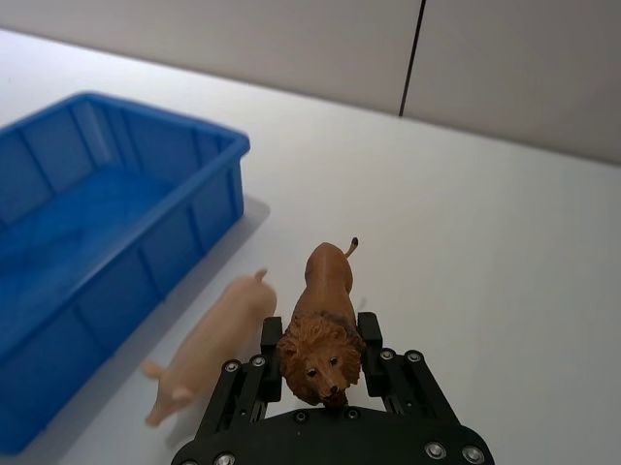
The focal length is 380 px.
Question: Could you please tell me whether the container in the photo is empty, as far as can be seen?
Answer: Yes, it looks empty.

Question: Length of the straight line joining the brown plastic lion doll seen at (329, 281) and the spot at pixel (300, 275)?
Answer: Just about 12.2cm.

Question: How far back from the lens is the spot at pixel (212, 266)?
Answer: It's about 29.1cm away.

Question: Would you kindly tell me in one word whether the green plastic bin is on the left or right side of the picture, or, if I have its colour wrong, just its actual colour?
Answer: Blue

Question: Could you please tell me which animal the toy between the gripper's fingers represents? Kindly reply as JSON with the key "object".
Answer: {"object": "lion"}

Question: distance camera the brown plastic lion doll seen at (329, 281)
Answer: 16.8cm or so.

